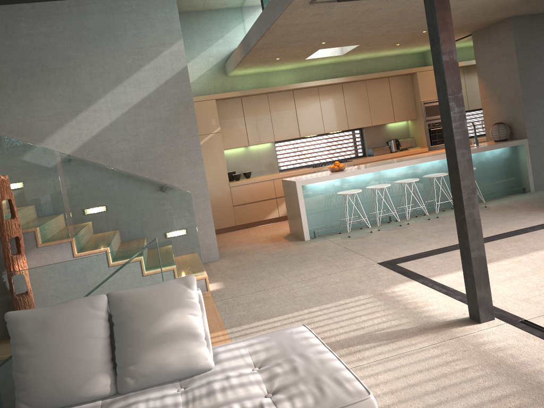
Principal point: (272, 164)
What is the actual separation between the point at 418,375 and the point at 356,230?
432cm

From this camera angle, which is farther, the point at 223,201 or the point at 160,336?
the point at 223,201

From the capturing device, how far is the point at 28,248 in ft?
15.6

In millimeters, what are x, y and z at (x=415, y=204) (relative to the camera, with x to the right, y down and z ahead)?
(2232, 624, 7292)

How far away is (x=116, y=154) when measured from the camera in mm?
6312

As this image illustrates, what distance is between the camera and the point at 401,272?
15.7ft

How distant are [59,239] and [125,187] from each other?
0.86 meters

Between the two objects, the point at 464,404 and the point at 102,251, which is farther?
the point at 102,251

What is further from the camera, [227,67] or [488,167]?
[227,67]

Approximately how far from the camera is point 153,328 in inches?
93.9

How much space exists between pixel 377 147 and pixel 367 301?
611 centimetres

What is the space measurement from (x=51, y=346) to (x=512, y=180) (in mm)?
7761

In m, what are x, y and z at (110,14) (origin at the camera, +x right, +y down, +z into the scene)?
(-2.16, -2.01, 6.29)

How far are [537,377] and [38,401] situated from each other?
8.51ft

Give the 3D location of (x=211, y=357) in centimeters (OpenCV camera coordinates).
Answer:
(-33, 106, 258)

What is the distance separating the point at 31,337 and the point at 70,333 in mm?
180

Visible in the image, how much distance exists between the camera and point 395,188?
749cm

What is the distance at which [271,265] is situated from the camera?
589 centimetres

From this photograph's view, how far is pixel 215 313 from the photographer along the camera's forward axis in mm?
4462

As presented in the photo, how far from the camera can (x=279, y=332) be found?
2810mm

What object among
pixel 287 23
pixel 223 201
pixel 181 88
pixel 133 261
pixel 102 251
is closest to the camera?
pixel 133 261

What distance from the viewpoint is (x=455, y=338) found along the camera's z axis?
320 cm

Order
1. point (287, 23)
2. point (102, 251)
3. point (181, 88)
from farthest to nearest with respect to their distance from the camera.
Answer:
point (181, 88) → point (287, 23) → point (102, 251)
